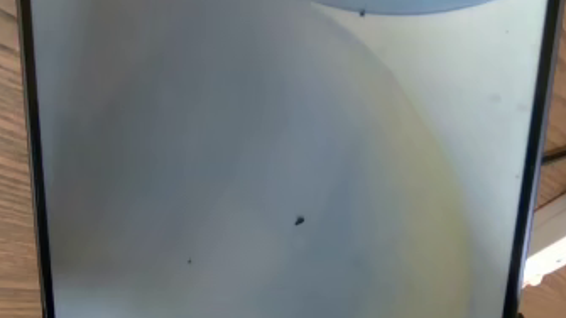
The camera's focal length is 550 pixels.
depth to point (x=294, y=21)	7.1 cm
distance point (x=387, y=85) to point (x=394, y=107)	0.3 cm
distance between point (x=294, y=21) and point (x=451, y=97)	2.3 cm
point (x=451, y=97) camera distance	7.3 cm
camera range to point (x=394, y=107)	7.4 cm
